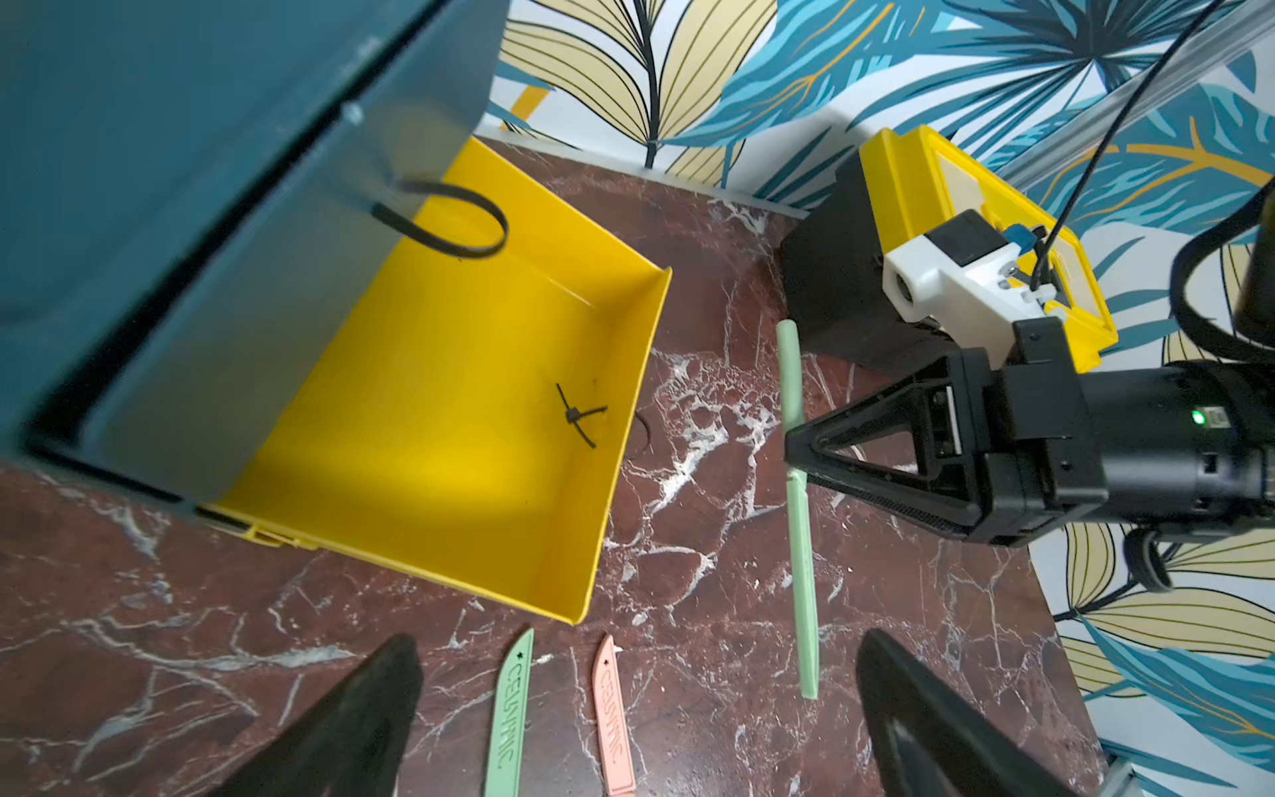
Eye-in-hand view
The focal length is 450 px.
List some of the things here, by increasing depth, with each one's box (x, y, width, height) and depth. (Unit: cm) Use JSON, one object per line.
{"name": "blue-gray cabinet", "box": [0, 0, 508, 509], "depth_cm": 8.0}
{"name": "black yellow storage box", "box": [212, 140, 459, 483], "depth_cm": 24.2}
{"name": "green plastic knife", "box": [483, 628, 51, 169], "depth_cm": 26.4}
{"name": "pink plastic knife", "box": [593, 634, 43, 163], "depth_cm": 28.7}

